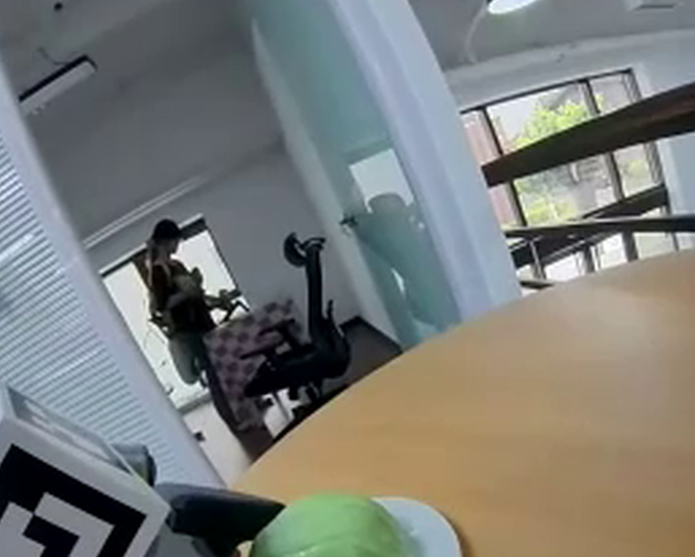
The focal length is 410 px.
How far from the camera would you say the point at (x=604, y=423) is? Estimated at 26.5 centimetres.
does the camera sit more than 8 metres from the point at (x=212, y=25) No.
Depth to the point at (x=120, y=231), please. I'd say 368.9 centimetres.
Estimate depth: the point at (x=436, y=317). Its depth is about 139.5 centimetres.
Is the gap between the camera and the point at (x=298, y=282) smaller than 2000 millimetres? No.
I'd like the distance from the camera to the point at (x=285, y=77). 196.5 centimetres from the camera.
